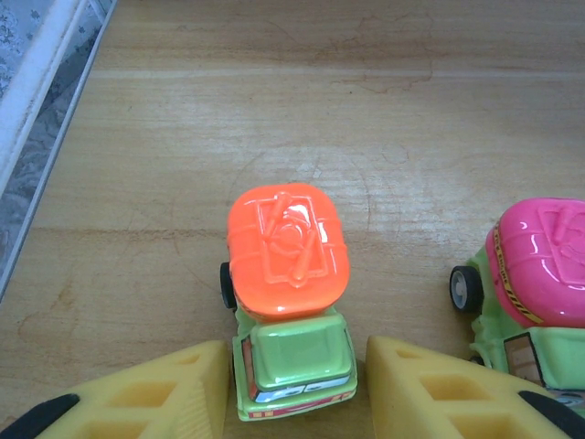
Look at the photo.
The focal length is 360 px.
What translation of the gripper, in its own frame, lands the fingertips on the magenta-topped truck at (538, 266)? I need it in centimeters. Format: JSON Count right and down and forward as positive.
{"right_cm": 5, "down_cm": -3, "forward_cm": -1}

